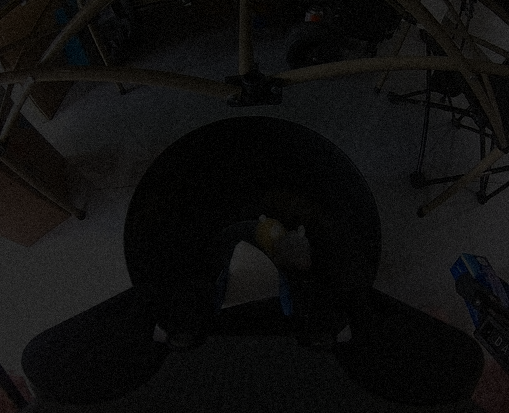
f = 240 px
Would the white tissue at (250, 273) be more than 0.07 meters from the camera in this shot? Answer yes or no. Yes.
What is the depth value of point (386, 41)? 0.768 meters.
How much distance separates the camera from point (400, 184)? 0.505 meters.
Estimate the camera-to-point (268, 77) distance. 0.181 meters.
